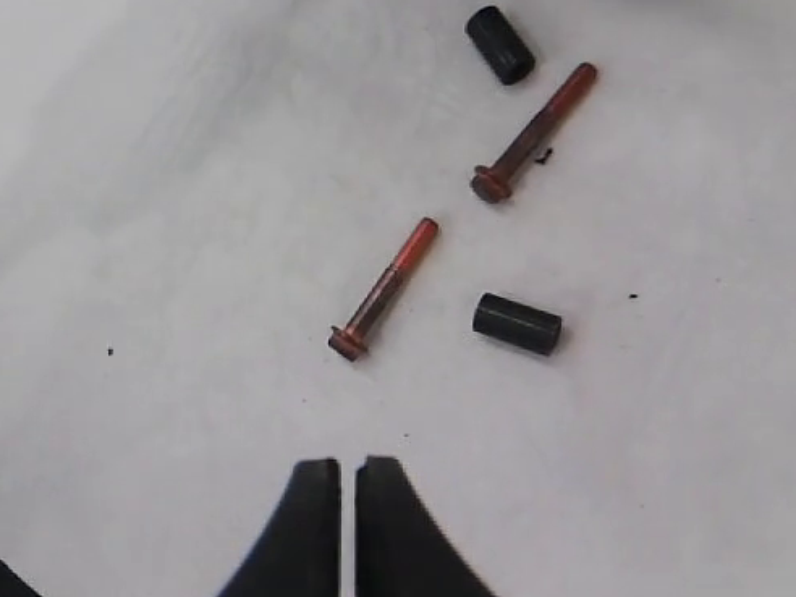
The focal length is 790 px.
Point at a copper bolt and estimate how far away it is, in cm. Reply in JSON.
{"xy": [350, 340], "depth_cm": 36.5}
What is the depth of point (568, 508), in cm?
33.2
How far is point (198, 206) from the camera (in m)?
0.423
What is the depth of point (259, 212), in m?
0.410
